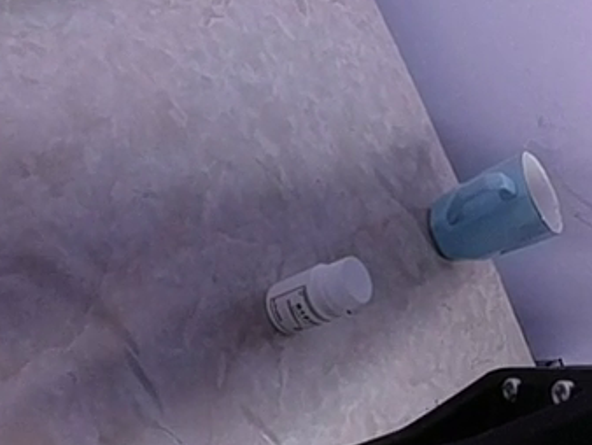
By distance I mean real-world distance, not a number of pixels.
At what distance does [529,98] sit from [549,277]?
223mm

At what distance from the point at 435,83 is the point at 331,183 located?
1.134ft

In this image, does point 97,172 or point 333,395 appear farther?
point 333,395

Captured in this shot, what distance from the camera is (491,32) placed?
70.9 centimetres

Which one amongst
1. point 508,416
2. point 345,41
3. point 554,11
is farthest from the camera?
point 554,11

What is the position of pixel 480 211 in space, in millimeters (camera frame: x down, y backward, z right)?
(-11, -531, 163)

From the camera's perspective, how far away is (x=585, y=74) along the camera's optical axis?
65.4 cm

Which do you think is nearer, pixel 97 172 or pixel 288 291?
pixel 97 172

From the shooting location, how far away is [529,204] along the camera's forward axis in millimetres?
502

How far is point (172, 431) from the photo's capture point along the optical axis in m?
0.291

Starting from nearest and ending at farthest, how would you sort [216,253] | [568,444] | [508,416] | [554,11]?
[568,444]
[508,416]
[216,253]
[554,11]

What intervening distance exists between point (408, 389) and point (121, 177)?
26.7 cm

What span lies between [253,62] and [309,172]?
9.6 cm

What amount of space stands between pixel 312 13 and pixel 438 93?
0.843 feet

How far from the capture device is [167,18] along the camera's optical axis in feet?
1.330

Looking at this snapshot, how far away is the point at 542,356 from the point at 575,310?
0.078 m

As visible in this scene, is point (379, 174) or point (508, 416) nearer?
point (508, 416)

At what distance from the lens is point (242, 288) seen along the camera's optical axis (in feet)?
1.205

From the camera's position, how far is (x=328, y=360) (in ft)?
1.312

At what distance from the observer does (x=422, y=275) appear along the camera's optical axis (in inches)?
21.32

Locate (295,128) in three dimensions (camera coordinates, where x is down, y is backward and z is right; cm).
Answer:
(-7.2, -47.3, -0.1)

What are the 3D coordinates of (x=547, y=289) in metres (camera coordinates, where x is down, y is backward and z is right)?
(0.084, -0.726, 0.313)

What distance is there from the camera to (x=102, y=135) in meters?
0.328
